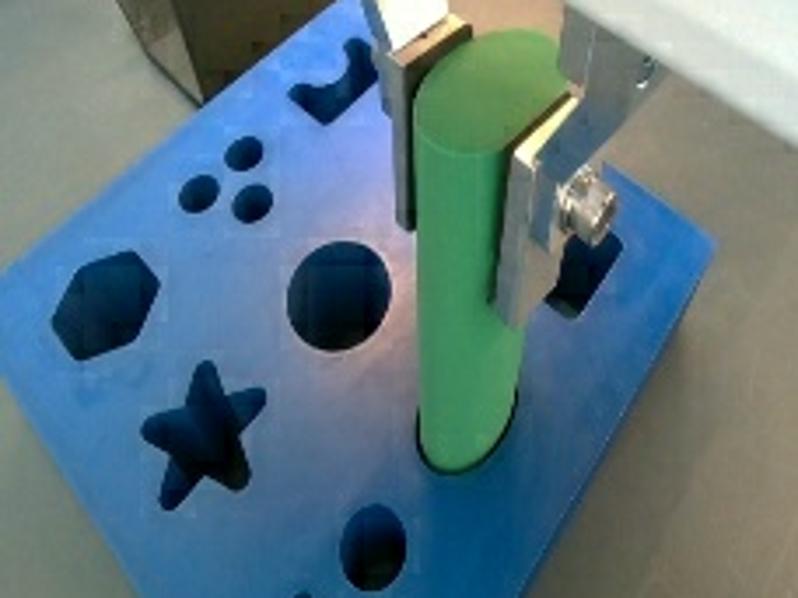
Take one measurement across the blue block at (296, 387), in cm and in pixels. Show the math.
True size ≈ 23.1 cm
Edges: (58, 235), (547, 548)
Size in pixels = √((547 − 58)² + (548 − 235)²) = 581 px
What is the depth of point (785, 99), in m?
0.066
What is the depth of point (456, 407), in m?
0.176
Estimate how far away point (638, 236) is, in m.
0.240
